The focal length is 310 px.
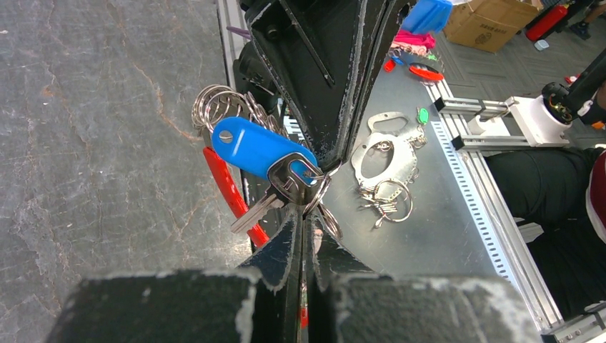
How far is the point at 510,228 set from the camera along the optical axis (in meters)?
0.67

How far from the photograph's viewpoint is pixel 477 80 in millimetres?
2536

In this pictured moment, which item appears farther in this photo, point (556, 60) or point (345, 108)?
point (556, 60)

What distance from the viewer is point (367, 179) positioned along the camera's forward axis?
577 mm

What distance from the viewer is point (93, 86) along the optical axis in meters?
0.48

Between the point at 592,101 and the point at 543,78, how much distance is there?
283.5 cm

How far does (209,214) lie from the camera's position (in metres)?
0.45

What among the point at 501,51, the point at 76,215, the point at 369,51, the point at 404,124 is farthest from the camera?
the point at 501,51

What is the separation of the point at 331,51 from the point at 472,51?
3.16m

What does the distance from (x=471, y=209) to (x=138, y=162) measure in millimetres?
636

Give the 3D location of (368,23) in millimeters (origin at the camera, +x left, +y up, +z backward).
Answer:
(-25, 63, -129)

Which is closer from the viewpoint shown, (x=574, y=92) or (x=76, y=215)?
(x=76, y=215)

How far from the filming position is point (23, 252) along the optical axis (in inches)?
14.01

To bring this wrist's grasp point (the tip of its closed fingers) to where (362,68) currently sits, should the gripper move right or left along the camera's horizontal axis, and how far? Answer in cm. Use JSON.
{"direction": "right", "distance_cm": 2.6}

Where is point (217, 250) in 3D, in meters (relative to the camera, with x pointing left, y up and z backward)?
(0.128, -0.110, -0.435)

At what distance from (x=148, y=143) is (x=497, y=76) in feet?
9.96

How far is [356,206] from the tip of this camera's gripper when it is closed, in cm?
41.4

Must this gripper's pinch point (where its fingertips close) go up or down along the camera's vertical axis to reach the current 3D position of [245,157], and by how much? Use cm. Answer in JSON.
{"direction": "up", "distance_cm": 2.5}

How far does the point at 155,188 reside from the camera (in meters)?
0.44

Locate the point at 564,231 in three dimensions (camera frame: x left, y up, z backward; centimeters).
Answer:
(-71.1, -16.2, -84.7)

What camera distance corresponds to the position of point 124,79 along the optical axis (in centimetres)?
50.2

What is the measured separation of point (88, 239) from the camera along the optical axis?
0.39m

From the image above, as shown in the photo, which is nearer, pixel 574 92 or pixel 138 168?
pixel 138 168

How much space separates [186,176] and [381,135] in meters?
0.39

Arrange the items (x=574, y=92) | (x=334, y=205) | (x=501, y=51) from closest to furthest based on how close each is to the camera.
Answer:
1. (x=334, y=205)
2. (x=574, y=92)
3. (x=501, y=51)

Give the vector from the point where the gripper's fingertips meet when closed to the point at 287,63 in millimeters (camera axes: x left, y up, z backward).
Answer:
(8, 74, -8)

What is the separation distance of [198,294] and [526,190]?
91.6cm
